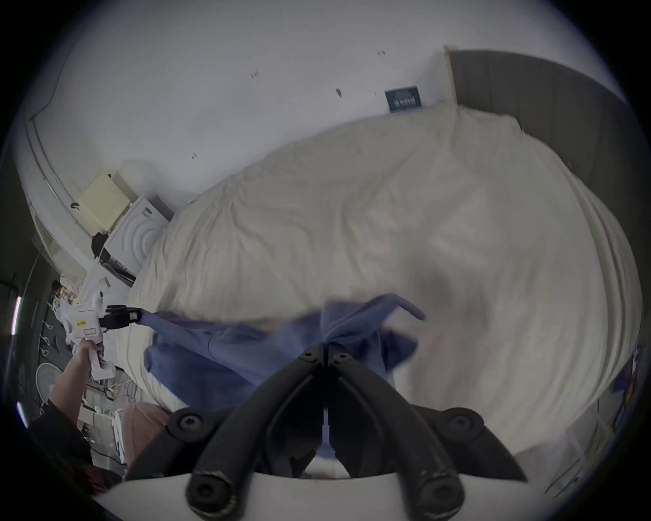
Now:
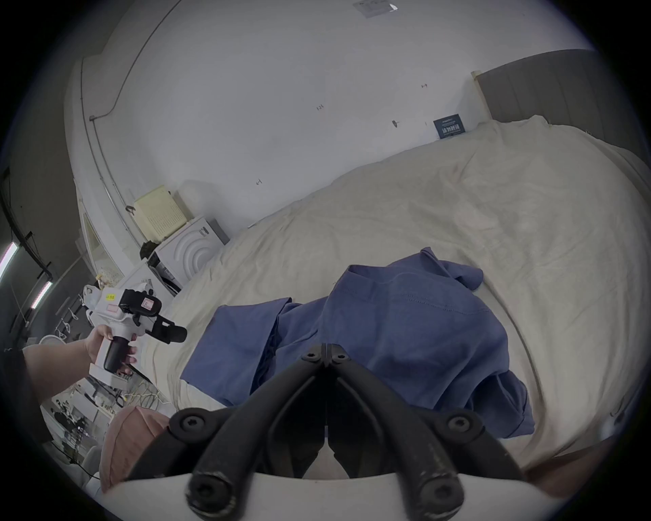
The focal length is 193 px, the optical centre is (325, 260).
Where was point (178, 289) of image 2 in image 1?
[133, 278]
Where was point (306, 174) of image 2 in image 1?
[241, 146]
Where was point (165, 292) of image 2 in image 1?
[121, 284]
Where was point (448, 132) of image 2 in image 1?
[401, 105]
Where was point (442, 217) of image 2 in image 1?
[323, 273]
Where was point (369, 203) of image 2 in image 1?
[278, 217]
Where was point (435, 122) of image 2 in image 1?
[387, 93]
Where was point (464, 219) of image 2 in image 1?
[339, 285]
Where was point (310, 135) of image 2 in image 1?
[244, 106]
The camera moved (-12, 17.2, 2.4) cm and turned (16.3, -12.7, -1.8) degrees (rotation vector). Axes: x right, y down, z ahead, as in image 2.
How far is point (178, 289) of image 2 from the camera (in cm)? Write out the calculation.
Match in image 1: (133, 278)
Lens distortion: too large to triangulate
Estimated depth ≈ 111.7 cm
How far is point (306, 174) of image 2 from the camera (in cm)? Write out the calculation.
Match in image 1: (241, 146)
Lens distortion: too large to triangulate
Estimated depth ≈ 117.0 cm
